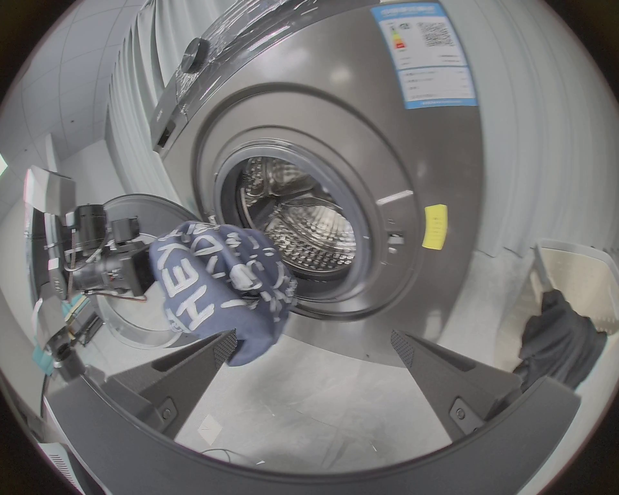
Q: At what distance from the camera does pixel (334, 121) appear? No need to be exact.
A: 146 millimeters.
Q: Okay, pixel (397, 367) versus pixel (361, 135): which one's closer to the camera?
A: Pixel (361, 135).
Q: Need the closer of pixel (433, 335) and pixel (338, 369) to the camera.
A: Pixel (433, 335).
Q: If I'm looking through this camera, how far away is pixel (284, 177)? No need to be exact.
A: 554 millimeters.
